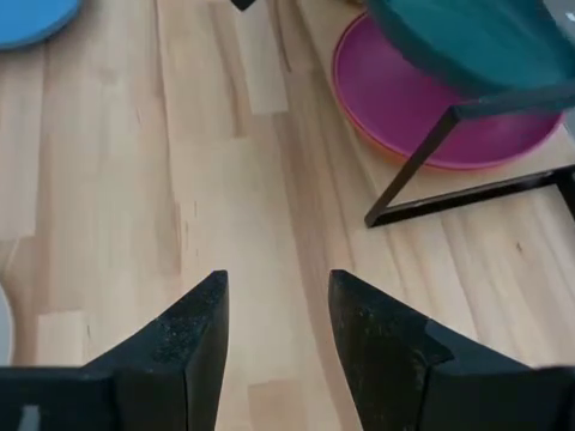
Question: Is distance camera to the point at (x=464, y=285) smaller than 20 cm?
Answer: No.

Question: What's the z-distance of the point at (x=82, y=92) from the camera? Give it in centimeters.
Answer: About 41 cm.

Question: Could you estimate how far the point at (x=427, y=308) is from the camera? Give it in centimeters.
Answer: About 36 cm.

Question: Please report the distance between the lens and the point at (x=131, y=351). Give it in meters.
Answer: About 0.06 m.

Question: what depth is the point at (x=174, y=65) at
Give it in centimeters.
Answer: About 44 cm.

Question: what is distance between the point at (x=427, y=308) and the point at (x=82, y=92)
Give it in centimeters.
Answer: About 42 cm.

